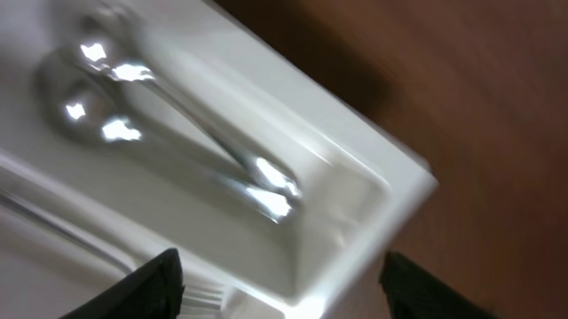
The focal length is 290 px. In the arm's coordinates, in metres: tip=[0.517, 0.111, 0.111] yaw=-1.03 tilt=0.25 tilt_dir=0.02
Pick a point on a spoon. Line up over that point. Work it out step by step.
Spoon: pixel (77, 97)
Going straight down, the gripper lands at: (261, 173)
Error right in the image ≈ -0.116 m
Error up in the image ≈ 0.053 m
Image right, in the arm's axes = (cos(yaw), sin(yaw)) = (cos(-1.03), sin(-1.03)) = (0.515, -0.857)
Image up, in the arm's axes = (-sin(yaw), cos(yaw)) = (0.857, 0.515)
Move = error right * image right + error up * image up = -0.116 * (0.515, -0.857) + 0.053 * (0.857, 0.515) = (-0.014, 0.127) m
New position = tip + move = (0.517, 0.111) + (-0.014, 0.127) = (0.503, 0.238) m
Distance to move = sqrt((-0.014)^2 + 0.127^2) = 0.128 m
Lined up already (within 0.02 m)? 0.128 >= 0.02, so no
